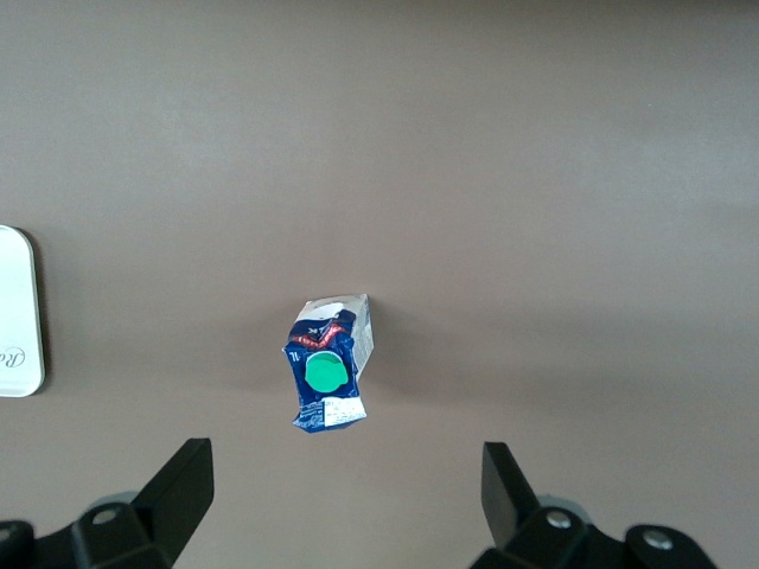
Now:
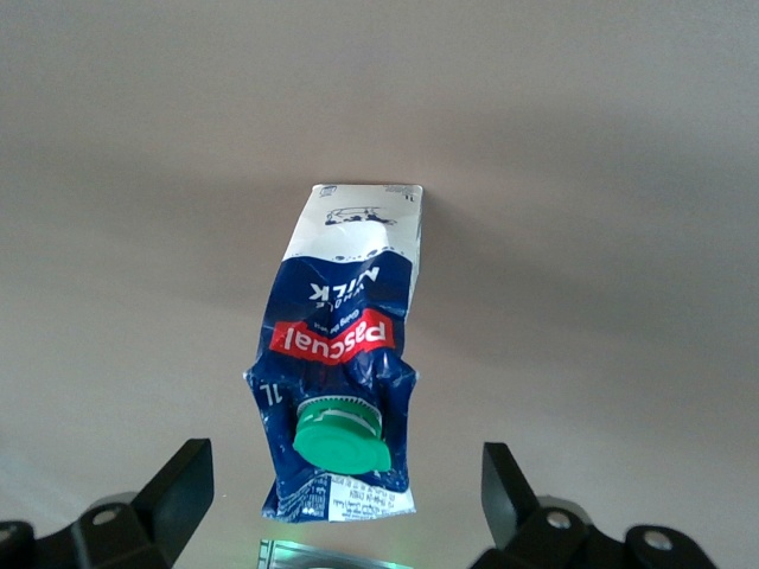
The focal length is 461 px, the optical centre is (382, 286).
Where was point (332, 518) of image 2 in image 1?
[327, 424]
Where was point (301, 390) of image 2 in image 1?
[307, 352]
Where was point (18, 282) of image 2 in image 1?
[120, 394]
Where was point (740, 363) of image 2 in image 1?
[588, 376]
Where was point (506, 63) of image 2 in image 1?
[396, 226]
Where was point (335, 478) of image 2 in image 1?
[326, 402]
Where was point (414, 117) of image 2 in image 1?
[356, 258]
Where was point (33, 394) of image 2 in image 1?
[111, 490]
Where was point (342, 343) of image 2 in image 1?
[323, 340]
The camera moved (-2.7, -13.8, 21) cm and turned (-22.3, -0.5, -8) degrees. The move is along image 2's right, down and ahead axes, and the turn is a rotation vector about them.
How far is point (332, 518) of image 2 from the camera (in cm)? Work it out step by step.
Same point in image 1: (327, 424)
Lens distortion: small
Corrected for the turn = (327, 424) rotated by (22.3, 0.5, 8) degrees = (327, 233)
Parallax in y = 233 - 518 = -285 px
Pixels from centre = 233 - 286 = -53 px
Depth = (focal length * move down - pixels from centre * move ahead) / parallax = (461 * (-13.8) - (-53) * 21) / (-285) = (-6361.8 - (-1113)) / (-285) = -5248.8 / (-285) = 18.4 cm
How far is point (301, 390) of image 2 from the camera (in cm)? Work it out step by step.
Same point in image 1: (307, 352)
Lens distortion: small
Corrected for the turn = (307, 352) rotated by (22.3, 0.5, 8) degrees = (314, 159)
Parallax in y = 159 - 390 = -231 px
Pixels from centre = 159 - 286 = -127 px
Depth = (focal length * move down - pixels from centre * move ahead) / parallax = (461 * (-13.8) - (-127) * 21) / (-231) = (-6361.8 - (-2667)) / (-231) = -3694.8 / (-231) = 16.0 cm
